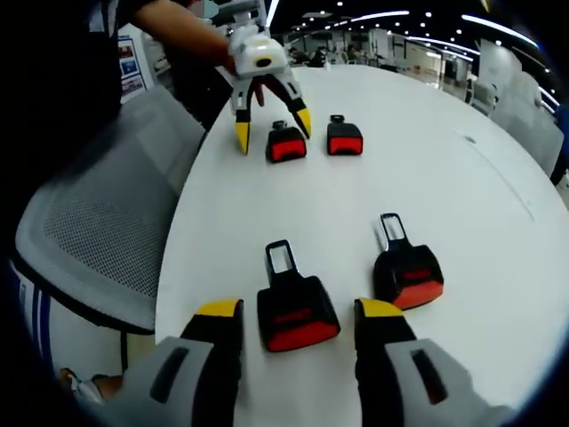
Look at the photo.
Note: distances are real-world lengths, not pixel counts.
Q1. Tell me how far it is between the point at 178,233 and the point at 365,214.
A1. Approximately 8.4 in.

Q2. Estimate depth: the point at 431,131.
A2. Approximately 11.4 in.

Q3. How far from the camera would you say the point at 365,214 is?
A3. Approximately 7.0 in.

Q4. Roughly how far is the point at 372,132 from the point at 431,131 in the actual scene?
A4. Approximately 6.4 in.

